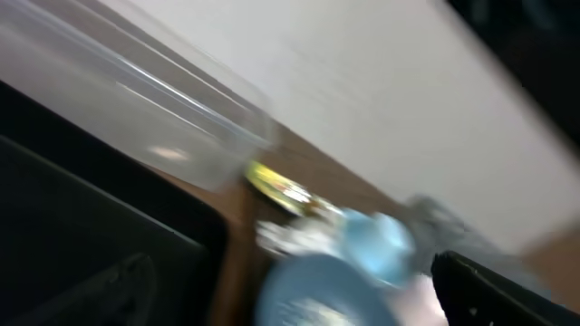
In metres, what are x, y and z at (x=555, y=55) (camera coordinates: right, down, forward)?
(0.550, -0.226, 0.609)

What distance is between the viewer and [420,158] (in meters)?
0.702

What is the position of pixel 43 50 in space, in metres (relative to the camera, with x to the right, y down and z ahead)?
(-0.198, -0.090, 0.232)

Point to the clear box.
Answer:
[136, 108]

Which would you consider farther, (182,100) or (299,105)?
(299,105)

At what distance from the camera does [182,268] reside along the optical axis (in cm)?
25.4

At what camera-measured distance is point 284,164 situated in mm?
514

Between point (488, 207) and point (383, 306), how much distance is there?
0.649 m

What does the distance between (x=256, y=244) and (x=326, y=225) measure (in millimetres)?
92

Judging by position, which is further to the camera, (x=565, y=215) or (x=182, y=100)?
(x=565, y=215)

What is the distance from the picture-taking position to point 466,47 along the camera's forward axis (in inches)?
22.15

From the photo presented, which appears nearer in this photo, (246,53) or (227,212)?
(227,212)

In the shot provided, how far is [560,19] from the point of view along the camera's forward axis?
57.2 cm

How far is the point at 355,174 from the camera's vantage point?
717 millimetres

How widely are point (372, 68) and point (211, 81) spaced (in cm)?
33.4

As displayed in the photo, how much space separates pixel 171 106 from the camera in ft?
0.885

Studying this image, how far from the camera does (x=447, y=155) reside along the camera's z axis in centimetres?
70.1

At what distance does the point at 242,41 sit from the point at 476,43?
0.447 meters
